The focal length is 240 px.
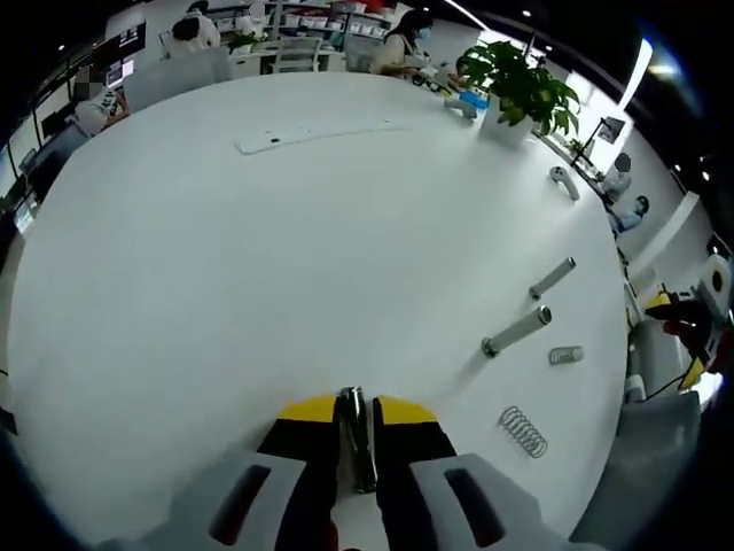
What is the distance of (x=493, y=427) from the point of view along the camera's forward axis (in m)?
0.13

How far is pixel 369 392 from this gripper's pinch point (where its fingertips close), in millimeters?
14

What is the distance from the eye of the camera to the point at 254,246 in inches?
6.53

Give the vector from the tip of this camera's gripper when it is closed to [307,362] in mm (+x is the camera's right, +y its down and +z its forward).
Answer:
(-34, -15, 16)

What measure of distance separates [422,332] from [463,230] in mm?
130

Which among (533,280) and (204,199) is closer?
(204,199)

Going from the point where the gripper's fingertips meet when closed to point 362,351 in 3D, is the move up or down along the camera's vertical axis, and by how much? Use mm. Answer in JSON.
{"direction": "up", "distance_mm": 19}

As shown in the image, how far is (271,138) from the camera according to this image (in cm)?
26.1

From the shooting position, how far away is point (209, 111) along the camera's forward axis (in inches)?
12.17

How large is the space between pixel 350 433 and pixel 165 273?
165mm

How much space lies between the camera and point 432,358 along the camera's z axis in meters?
0.15

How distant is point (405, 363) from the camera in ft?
0.47

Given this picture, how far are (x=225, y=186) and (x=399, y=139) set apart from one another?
267 mm

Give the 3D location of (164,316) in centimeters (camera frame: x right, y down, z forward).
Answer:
(-13.1, 2.0, 12.2)

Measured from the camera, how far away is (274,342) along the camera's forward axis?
0.438ft

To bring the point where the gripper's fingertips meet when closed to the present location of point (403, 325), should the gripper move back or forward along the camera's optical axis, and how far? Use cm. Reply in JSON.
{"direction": "forward", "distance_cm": 4.1}

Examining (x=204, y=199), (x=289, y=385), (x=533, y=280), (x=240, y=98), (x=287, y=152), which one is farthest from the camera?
(x=240, y=98)

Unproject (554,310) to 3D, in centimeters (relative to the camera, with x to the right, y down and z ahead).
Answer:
(21.1, 2.6, 20.1)

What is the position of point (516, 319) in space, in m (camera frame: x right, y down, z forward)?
(0.138, 0.029, 0.182)

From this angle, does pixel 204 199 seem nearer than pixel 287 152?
Yes

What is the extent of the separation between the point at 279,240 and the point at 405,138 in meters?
0.29

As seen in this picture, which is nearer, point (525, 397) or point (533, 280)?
point (525, 397)

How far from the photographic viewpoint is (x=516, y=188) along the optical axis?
345 millimetres

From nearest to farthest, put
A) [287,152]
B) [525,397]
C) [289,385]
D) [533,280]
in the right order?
[289,385] < [525,397] < [533,280] < [287,152]

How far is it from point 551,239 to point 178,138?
599mm

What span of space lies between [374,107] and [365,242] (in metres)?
0.41

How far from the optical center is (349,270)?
0.17m
